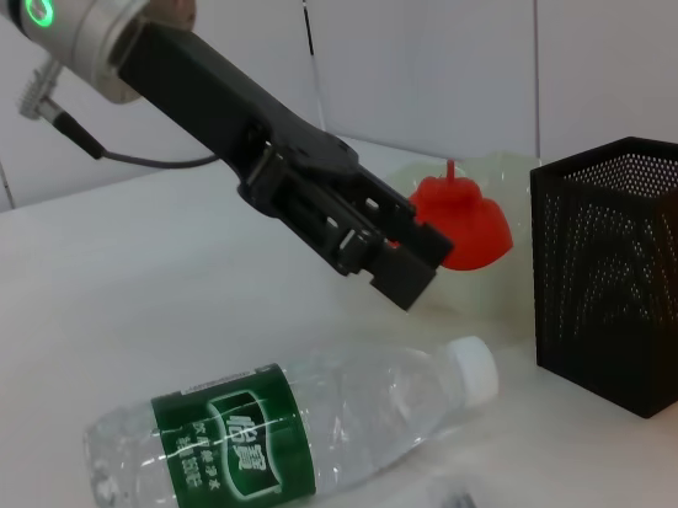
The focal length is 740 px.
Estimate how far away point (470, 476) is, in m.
0.329
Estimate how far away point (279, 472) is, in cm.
29.3
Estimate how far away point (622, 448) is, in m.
0.336
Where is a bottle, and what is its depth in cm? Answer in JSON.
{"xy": [201, 458], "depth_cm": 28.2}
